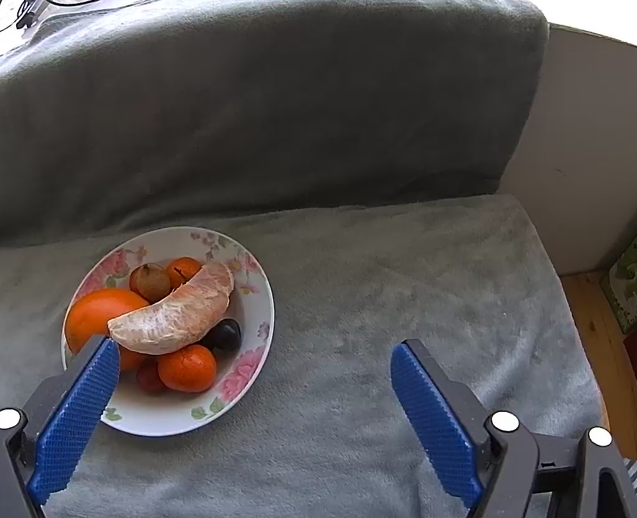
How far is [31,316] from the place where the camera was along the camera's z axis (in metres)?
0.30

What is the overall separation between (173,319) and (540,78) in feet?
1.23

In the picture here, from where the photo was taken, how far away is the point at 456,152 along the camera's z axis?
33.8 cm

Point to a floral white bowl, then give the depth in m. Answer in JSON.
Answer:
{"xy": [250, 280], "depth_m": 0.294}

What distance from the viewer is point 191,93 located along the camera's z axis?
0.27 meters

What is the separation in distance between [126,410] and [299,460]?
0.424ft

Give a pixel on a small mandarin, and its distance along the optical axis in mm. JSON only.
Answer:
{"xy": [187, 367], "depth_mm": 236}

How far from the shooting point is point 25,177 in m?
0.30

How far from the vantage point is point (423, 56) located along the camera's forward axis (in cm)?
26.0

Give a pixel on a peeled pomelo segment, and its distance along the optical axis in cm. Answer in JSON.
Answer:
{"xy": [175, 317], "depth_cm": 23.7}

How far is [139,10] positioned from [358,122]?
0.21 meters

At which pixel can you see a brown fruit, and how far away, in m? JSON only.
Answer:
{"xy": [151, 280], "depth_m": 0.262}

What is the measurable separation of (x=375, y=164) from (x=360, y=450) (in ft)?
0.80

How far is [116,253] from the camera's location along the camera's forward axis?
30.5 cm

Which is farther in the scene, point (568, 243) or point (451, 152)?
point (568, 243)

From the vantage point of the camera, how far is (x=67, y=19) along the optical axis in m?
0.25

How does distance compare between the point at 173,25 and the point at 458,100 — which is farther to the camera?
the point at 458,100

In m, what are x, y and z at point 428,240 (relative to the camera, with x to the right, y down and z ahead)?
(0.102, -0.016, 0.340)

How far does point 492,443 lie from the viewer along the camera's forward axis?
7.1 cm

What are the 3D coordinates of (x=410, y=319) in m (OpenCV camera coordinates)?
(0.075, 0.049, 0.299)

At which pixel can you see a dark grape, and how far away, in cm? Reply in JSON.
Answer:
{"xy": [224, 335], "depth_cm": 26.4}

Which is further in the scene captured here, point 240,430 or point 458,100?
point 458,100
